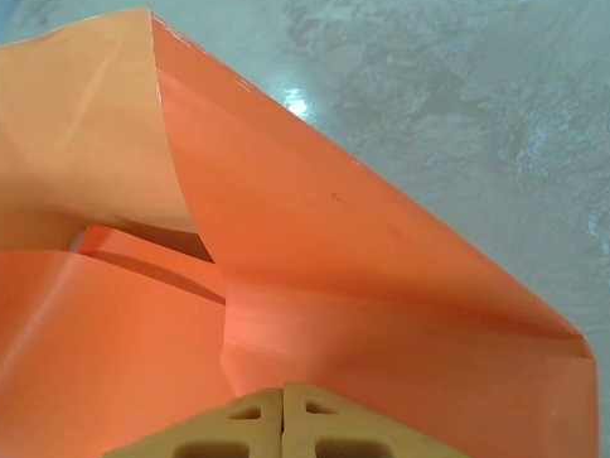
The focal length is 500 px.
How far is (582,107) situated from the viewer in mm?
254

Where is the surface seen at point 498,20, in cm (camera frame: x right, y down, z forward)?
(11.4, -12.3, 29.6)

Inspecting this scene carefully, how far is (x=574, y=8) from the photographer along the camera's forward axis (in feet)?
0.913

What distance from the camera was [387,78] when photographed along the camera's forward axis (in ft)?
1.035

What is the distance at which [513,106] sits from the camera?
0.889ft

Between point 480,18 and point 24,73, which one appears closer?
point 24,73

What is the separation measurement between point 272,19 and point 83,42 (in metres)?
0.344

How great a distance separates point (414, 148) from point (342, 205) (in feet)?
0.730

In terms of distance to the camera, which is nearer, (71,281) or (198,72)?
(198,72)

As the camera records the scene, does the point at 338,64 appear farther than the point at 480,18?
Yes

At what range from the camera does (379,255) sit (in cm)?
8.1

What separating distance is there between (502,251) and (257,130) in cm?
20.2

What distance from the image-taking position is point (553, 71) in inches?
10.58

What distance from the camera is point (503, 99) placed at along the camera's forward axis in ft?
0.903

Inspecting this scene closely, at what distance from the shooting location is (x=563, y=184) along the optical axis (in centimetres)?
24.3

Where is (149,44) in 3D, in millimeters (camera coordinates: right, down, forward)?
(-22, -26, 70)

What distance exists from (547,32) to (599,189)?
0.331 ft
